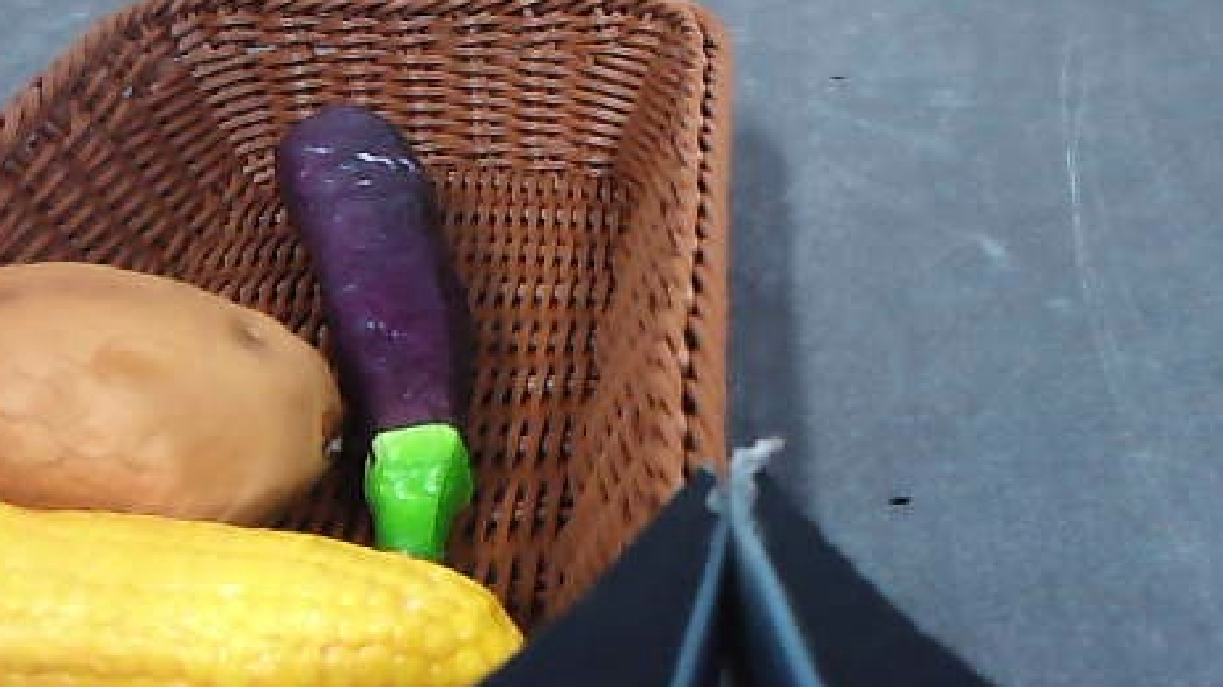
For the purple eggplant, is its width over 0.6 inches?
Yes
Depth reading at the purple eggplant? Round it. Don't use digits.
Twelve inches
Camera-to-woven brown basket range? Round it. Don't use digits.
Sixteen inches
